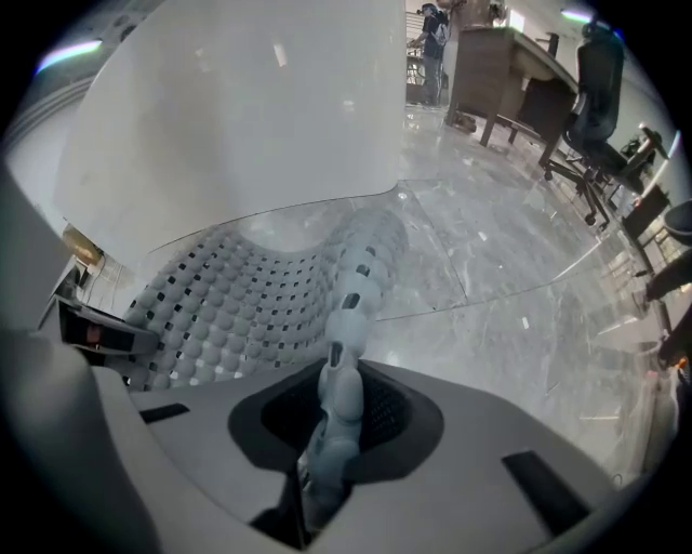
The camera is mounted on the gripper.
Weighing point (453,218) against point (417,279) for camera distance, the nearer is point (417,279).
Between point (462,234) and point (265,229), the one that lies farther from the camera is point (265,229).
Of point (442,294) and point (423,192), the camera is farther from point (423,192).
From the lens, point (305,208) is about 40.3 cm away.
